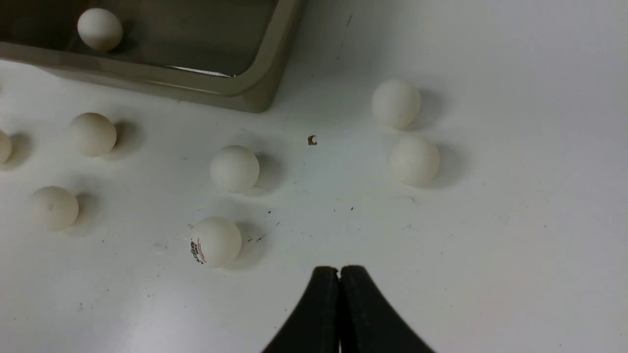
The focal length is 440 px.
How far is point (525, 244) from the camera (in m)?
0.340
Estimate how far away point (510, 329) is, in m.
0.322
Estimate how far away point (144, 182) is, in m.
0.406
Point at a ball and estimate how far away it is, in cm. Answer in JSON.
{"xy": [395, 103], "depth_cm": 35.8}
